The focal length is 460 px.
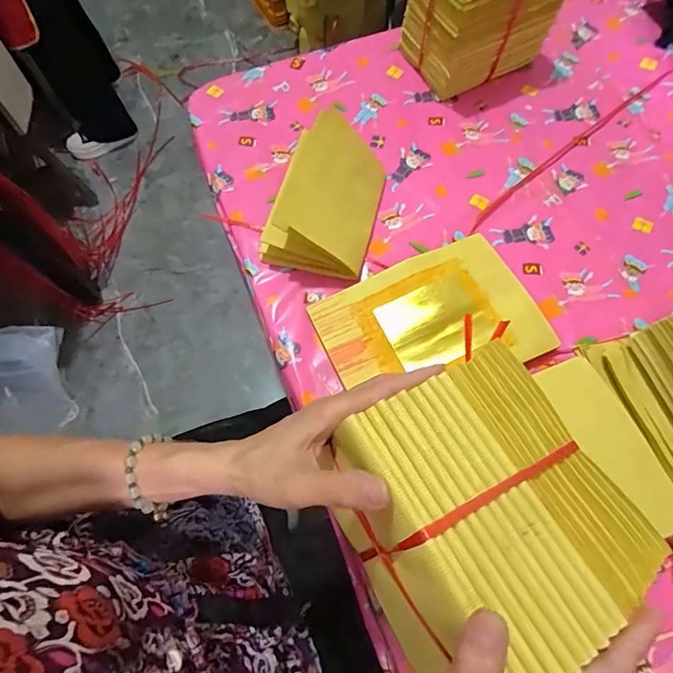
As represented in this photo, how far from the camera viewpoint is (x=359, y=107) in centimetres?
62.5

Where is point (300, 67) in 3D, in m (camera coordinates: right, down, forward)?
(-0.052, -0.384, 0.645)

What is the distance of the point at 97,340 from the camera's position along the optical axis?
129.4 centimetres

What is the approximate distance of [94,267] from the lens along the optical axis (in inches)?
54.37

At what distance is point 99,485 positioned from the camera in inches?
12.87

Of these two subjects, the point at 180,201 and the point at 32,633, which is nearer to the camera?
the point at 32,633

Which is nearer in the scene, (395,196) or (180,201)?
(395,196)

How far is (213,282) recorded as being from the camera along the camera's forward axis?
1376mm

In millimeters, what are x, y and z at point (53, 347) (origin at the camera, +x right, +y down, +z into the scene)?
(-522, 21, 838)

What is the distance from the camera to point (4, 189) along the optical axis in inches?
38.56

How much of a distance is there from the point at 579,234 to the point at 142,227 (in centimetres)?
128.4

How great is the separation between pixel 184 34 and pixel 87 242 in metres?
0.923

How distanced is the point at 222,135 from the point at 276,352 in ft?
1.037

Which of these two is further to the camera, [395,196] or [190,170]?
[190,170]

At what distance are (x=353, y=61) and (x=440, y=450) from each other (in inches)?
23.66

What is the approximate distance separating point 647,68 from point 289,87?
0.511m

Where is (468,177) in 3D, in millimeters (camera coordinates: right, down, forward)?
(168, -202, 580)

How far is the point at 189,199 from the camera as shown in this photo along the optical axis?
1455mm

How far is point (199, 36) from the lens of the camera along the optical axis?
5.712 feet

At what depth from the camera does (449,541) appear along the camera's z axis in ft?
0.807

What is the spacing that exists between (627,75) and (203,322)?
1.106 m

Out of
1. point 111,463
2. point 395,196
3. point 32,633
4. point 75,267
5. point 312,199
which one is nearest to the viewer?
point 32,633

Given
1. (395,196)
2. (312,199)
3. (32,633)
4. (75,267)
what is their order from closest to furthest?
(32,633)
(312,199)
(395,196)
(75,267)
